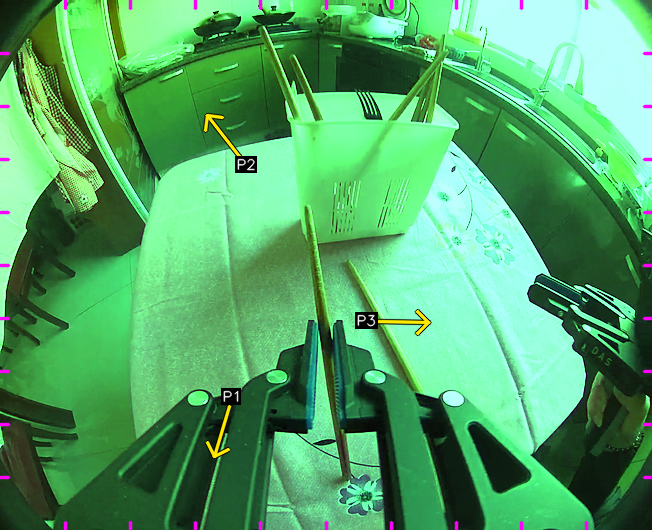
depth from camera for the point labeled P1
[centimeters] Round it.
5 centimetres

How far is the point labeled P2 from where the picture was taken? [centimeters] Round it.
129 centimetres

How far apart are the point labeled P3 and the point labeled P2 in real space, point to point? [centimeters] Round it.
171 centimetres

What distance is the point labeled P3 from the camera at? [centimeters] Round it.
25 centimetres

